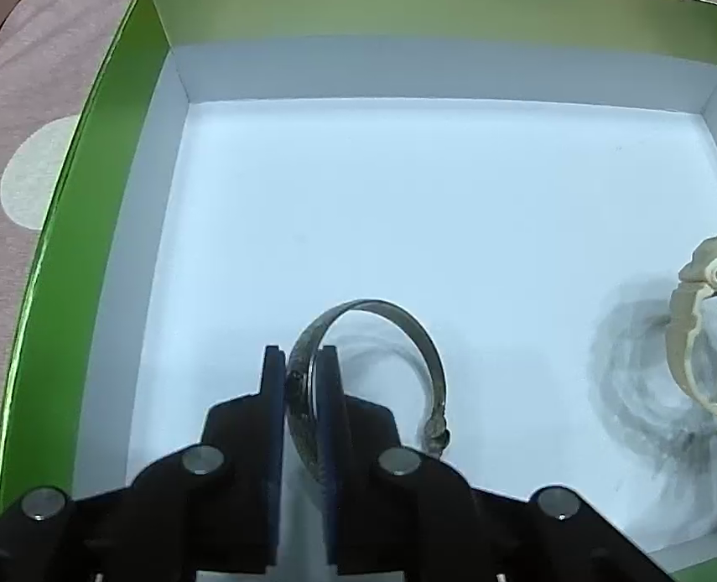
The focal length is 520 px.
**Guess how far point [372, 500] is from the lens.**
Depth: 7.3 cm.

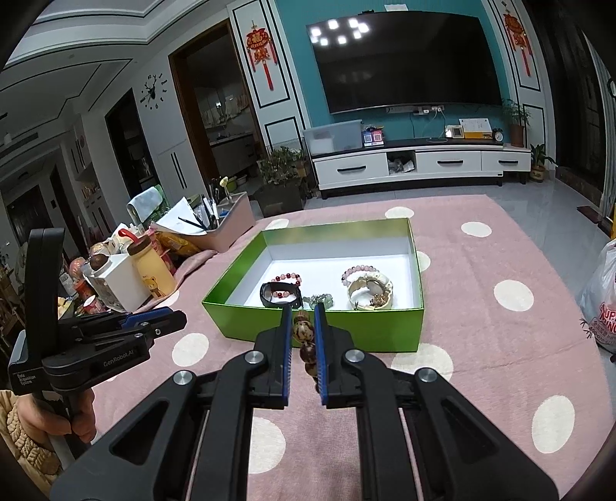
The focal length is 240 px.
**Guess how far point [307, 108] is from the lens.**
Depth: 190.2 cm.

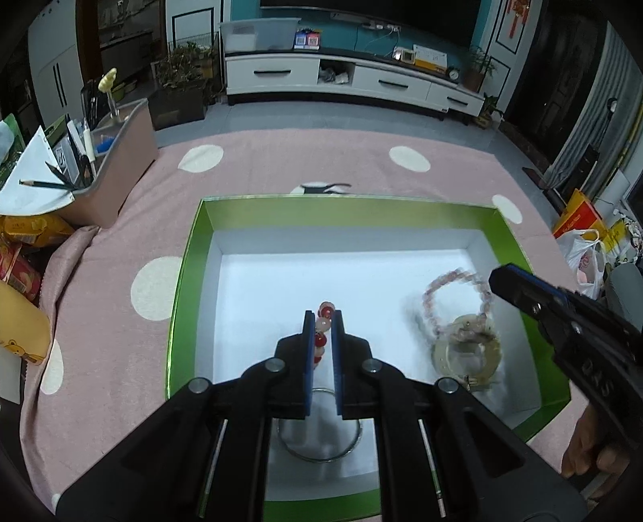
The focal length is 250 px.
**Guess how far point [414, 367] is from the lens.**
Depth: 17.9 cm.

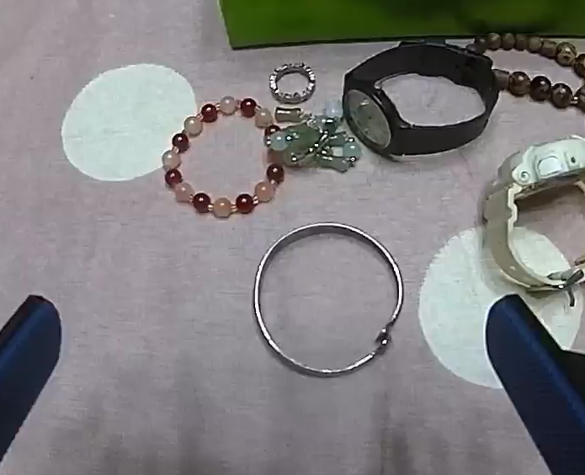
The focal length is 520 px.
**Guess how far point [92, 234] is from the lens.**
Depth: 22.2 cm.

